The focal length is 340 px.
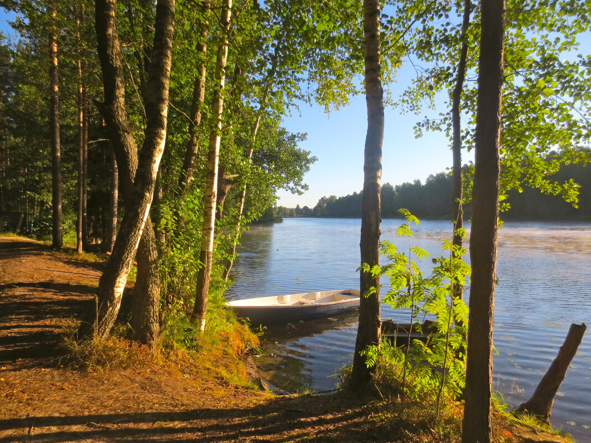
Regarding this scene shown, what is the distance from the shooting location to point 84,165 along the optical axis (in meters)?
13.5

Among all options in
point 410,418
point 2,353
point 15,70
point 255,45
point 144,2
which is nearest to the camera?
point 410,418

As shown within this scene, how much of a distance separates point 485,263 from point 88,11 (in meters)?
10.6

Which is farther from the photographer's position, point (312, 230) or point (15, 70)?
point (312, 230)

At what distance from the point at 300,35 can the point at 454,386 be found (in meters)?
4.78

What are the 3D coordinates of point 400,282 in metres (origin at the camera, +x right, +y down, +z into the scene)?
(1.14, 0.66, 3.71)

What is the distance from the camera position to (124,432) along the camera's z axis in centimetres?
315

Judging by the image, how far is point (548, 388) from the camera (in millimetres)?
5762

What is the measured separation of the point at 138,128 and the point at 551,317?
14944 millimetres

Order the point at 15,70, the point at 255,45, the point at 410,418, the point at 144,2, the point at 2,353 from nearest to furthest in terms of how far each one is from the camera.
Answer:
1. the point at 410,418
2. the point at 2,353
3. the point at 255,45
4. the point at 144,2
5. the point at 15,70

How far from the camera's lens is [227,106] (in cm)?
662

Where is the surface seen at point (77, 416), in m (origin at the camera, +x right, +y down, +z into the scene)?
(-2.08, 1.86, 3.27)

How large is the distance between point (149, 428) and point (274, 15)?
17.1 ft

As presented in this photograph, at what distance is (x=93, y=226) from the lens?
1978 centimetres

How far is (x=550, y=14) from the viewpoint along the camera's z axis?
4090mm

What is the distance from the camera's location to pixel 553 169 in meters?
5.02

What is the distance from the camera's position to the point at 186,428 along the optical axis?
11.1ft

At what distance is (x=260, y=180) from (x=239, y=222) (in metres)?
1.20

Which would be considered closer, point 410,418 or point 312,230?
point 410,418

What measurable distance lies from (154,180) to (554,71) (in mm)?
5377

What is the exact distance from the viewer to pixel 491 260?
284 cm

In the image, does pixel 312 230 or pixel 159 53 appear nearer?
pixel 159 53

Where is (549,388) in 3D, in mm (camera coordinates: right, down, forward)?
(4281, 2814, 5758)
